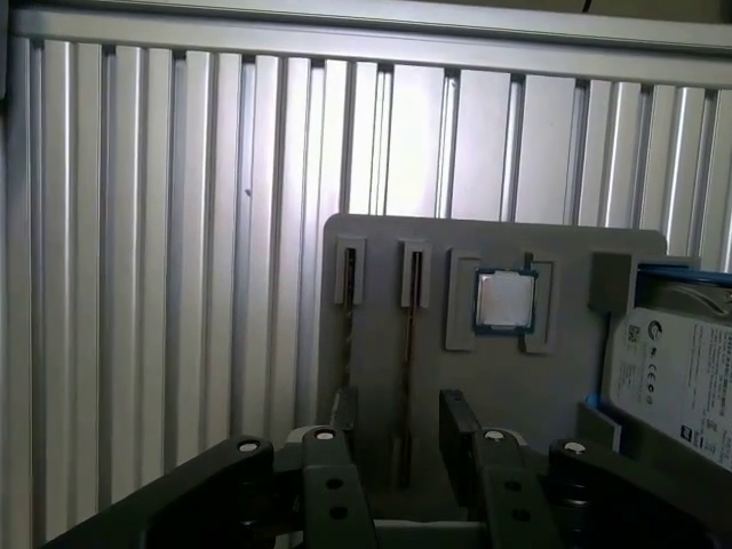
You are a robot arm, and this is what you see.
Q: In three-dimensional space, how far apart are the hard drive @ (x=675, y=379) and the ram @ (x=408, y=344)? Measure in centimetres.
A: about 13.3 cm
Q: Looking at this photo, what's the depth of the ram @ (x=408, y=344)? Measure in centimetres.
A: about 26.3 cm
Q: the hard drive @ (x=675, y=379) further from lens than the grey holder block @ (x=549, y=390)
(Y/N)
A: N
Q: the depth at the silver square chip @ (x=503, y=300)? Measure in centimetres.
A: about 25.6 cm
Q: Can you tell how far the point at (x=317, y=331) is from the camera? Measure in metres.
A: about 0.273 m
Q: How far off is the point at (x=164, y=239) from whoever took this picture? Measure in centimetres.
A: about 26.7 cm
